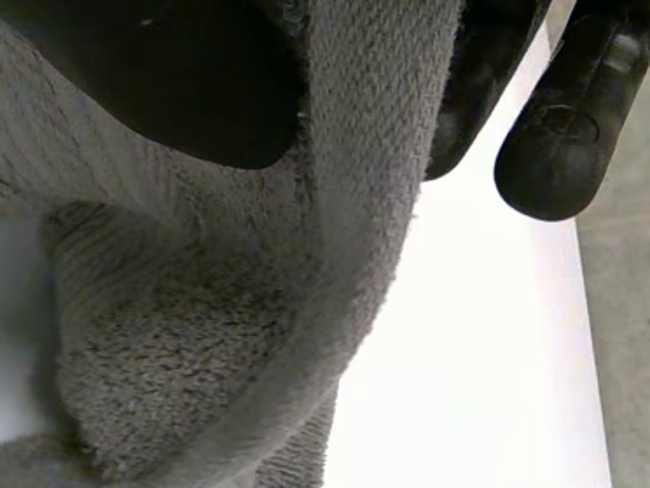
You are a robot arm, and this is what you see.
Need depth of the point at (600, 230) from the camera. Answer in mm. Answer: ~717 mm
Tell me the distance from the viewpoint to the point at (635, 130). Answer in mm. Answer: ~722 mm
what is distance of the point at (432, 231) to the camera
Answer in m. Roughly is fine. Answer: ~0.46 m
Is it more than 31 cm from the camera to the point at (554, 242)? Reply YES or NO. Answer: YES
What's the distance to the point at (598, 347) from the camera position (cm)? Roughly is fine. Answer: ~69 cm
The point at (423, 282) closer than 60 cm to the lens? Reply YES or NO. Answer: YES
